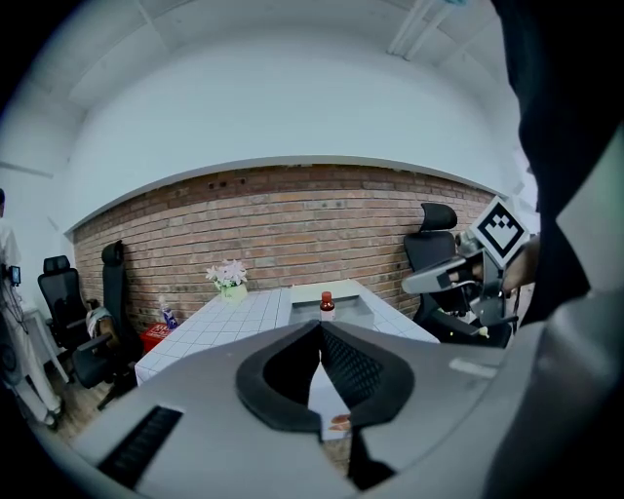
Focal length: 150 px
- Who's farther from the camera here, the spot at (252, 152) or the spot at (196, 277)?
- The spot at (196, 277)
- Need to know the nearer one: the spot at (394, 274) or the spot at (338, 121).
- The spot at (338, 121)
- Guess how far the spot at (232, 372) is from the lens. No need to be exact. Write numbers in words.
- Four centimetres
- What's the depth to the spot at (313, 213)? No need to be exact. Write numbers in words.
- Eighty centimetres
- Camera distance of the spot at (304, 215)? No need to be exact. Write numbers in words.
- Eighty centimetres
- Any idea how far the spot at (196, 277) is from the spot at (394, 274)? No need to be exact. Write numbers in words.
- One hundred twenty-five centimetres
